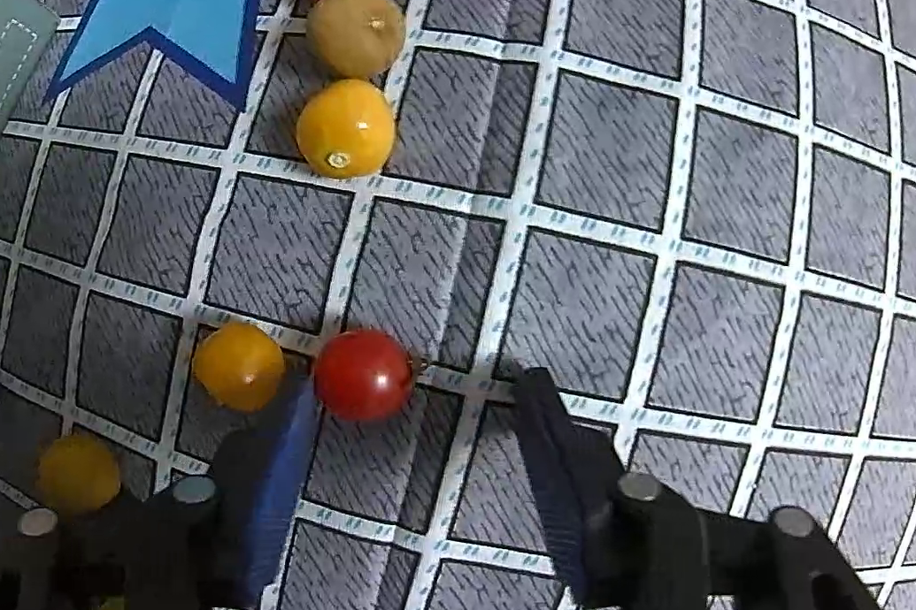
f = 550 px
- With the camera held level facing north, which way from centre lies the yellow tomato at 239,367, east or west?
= west
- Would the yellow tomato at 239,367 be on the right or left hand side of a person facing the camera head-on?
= right
